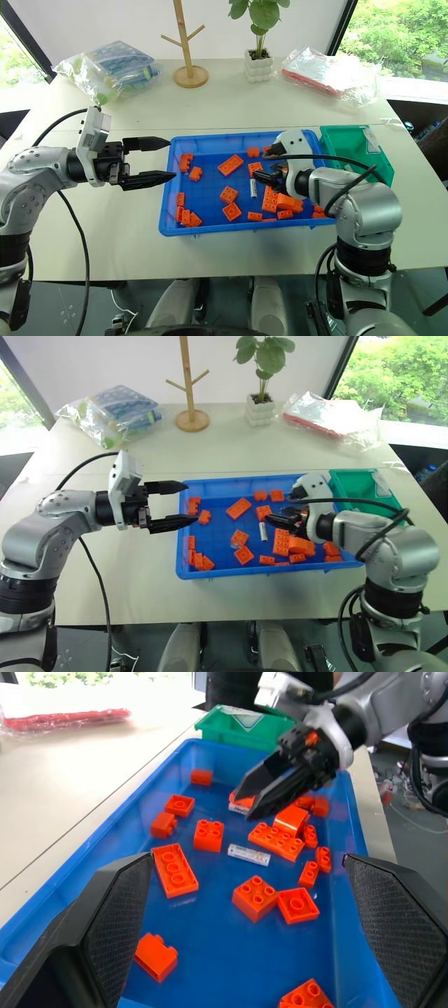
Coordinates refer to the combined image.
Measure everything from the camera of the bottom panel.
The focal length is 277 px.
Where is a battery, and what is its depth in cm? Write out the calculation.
Pixel: (249, 855)
Edge pixels: (227, 849), (268, 860)
Span in the image = √((268 - 227)² + (860 - 849)²) = 42 px
Real span ≈ 4.4 cm
Distance = focal length · real span / span in the image = 277 · 4.4 / 42 = 29.0 cm
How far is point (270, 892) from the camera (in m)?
0.243
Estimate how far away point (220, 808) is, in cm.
35.8
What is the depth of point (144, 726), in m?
0.571
